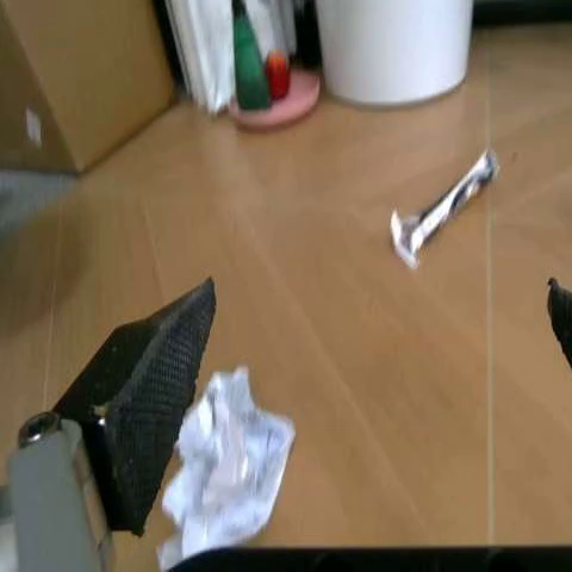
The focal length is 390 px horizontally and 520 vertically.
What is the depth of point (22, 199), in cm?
79.7
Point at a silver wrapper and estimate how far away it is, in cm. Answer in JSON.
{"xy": [410, 231], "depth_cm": 55.7}
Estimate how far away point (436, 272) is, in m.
0.512
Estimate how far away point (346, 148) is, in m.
0.776
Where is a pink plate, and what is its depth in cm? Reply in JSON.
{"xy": [299, 101], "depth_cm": 91.6}
